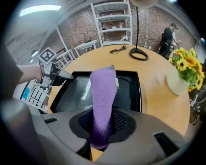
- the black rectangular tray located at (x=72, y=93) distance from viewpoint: 18.2 cm
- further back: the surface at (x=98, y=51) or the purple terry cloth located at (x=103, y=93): the surface at (x=98, y=51)
